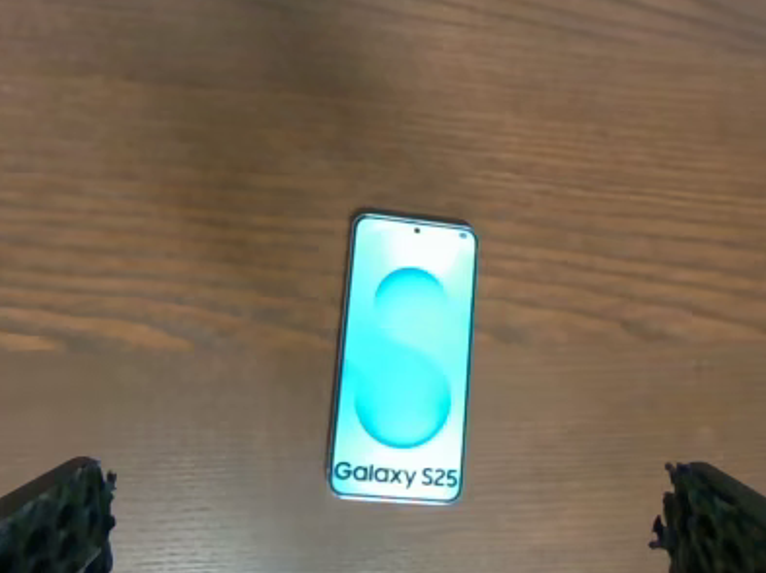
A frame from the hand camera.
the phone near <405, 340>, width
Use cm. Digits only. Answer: 6.9
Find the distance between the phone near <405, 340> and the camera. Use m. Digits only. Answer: 0.331
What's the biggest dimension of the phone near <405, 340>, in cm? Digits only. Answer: 14.7
